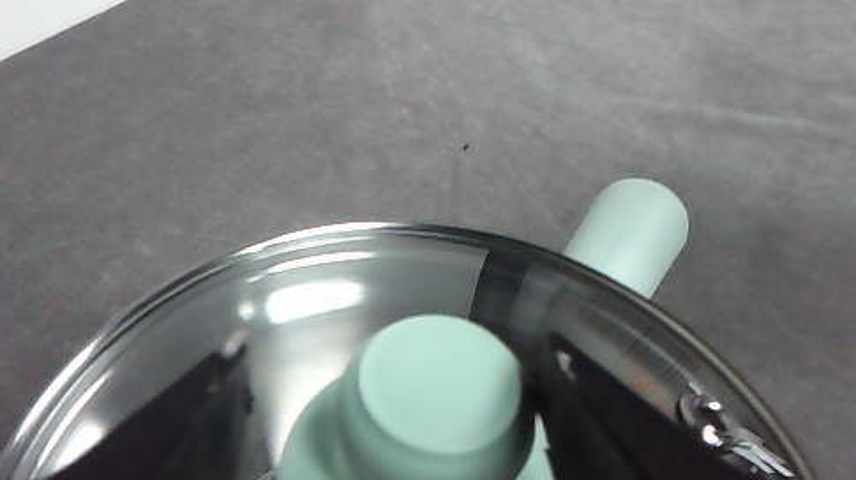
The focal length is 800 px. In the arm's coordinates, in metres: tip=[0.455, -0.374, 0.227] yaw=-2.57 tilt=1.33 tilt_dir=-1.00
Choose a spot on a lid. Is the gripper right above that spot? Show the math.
Lid: pixel (313, 292)
Spot straight below the gripper: (401, 365)
Offset right in the picture ≈ -0.023 m
Offset up in the picture ≈ 0.070 m
Picture right, in the arm's axes = (cos(yaw), sin(yaw)) = (cos(-2.57), sin(-2.57)) = (-0.841, -0.541)
Picture up, in the arm's axes = (-sin(yaw), cos(yaw)) = (0.541, -0.841)
Move = offset right × picture right + offset up × picture up = -0.023 × (-0.841, -0.541) + 0.070 × (0.541, -0.841) = (0.057, -0.046) m
Goal = tip + move = (0.455, -0.374) + (0.057, -0.046) = (0.512, -0.420) m
Distance to move = √(0.057² + (-0.046)²) = 0.073 m
Lined up (within 0.02 m)? 0.073 ≥ 0.02, so no
